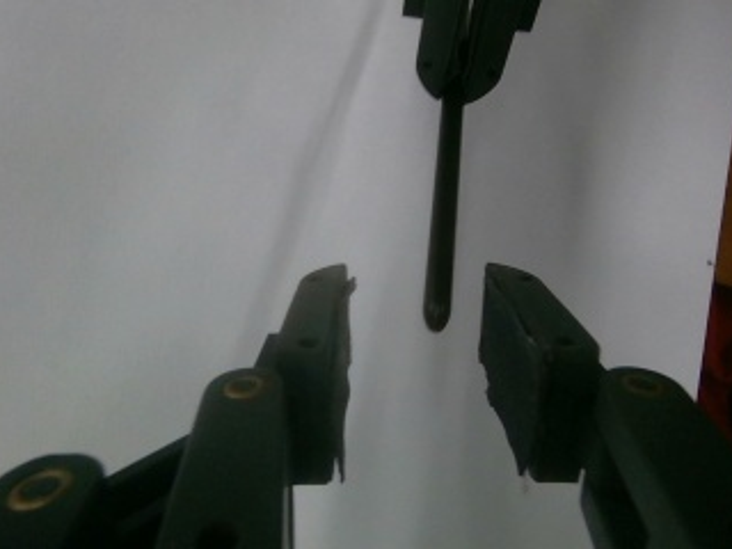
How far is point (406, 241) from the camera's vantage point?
18.3cm

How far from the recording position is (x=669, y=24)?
0.217m

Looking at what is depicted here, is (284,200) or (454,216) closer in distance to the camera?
(454,216)

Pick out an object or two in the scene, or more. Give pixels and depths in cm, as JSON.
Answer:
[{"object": "rod", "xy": [440, 229], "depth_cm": 11.3}]

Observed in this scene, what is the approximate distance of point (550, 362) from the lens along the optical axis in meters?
0.073

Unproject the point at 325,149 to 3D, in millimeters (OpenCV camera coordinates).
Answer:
(-15, -47, 188)

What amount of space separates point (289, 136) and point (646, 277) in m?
0.147

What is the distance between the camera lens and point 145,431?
160mm

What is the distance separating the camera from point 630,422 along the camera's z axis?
0.062 meters

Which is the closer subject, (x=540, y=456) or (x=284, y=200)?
(x=540, y=456)

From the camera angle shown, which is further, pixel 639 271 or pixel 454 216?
pixel 639 271

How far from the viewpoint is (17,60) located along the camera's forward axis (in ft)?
0.602

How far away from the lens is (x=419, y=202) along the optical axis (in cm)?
18.7

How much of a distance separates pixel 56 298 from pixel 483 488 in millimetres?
158

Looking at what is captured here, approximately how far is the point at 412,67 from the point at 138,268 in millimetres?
130

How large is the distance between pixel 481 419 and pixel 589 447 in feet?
0.332

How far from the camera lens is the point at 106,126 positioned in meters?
0.181

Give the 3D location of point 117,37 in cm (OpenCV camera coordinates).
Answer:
(-9.5, -9.1, 19.0)
